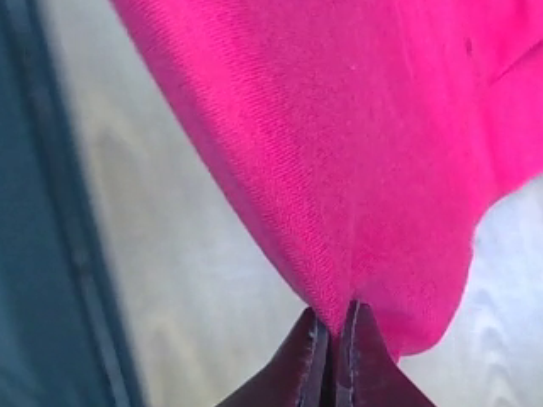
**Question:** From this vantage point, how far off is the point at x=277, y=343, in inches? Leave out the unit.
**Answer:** 14.0

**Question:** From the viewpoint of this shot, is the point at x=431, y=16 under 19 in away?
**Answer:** Yes

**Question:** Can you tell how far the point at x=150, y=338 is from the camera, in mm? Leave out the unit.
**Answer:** 367

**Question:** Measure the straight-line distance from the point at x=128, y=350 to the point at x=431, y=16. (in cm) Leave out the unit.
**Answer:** 23.1

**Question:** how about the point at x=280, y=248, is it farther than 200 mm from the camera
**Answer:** No

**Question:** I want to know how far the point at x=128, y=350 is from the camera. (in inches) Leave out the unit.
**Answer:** 14.5

